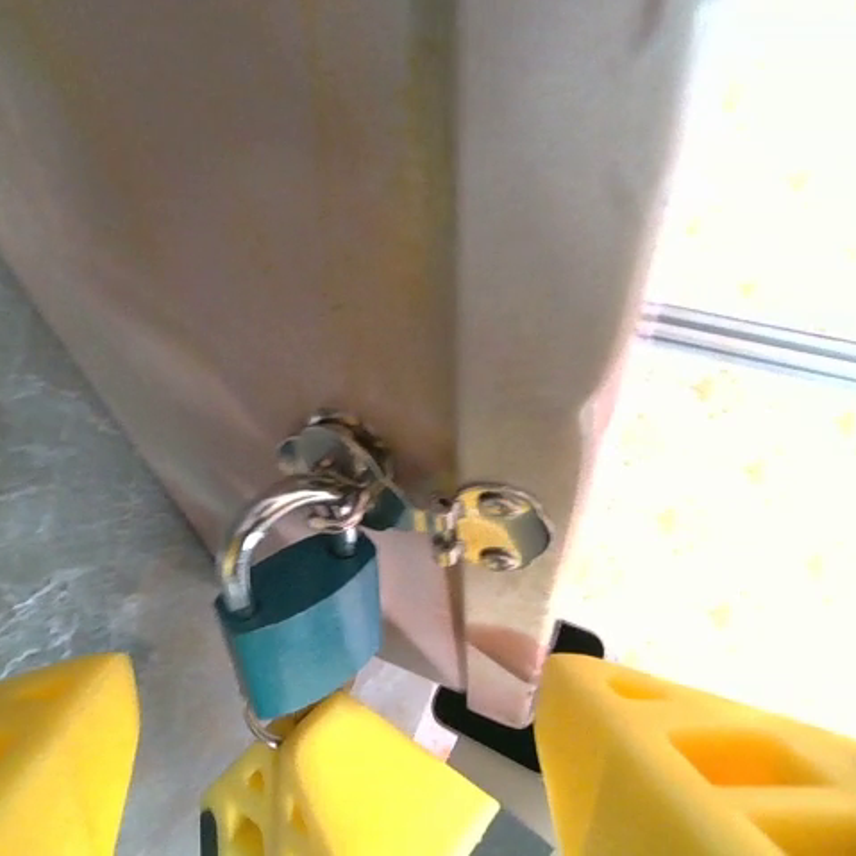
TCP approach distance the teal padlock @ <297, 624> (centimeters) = 1
